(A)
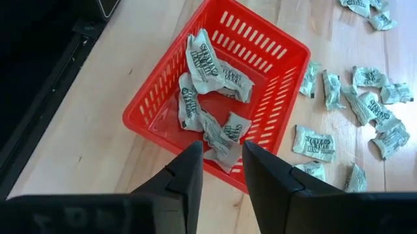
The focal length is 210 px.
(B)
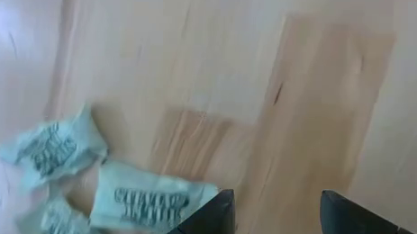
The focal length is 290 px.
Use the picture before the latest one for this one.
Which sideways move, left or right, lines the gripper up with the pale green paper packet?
right

